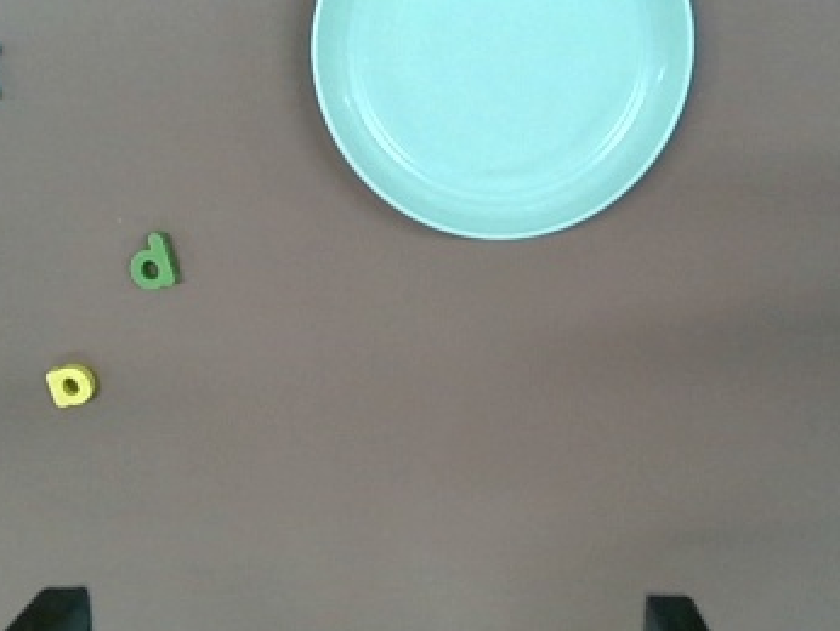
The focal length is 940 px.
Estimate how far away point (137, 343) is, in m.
0.57
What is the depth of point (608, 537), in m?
0.61
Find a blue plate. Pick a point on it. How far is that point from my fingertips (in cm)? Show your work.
Where the fingertips would meet: pixel (376, 615), depth: about 16.4 cm
Blue plate: pixel (506, 27), depth: about 50.6 cm
Forward = object depth - fingertip depth = 50.6 - 16.4 = 34.2 cm
Right of the fingertips: about 4.7 cm
Down from the fingertips: about -19.2 cm
Straight-line distance = sqrt(forward^2 + right^2 + down^2) = sqrt(34.2^2 + 4.7^2 + (-19.2)^2) = 39.5 cm
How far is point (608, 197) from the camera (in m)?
0.51
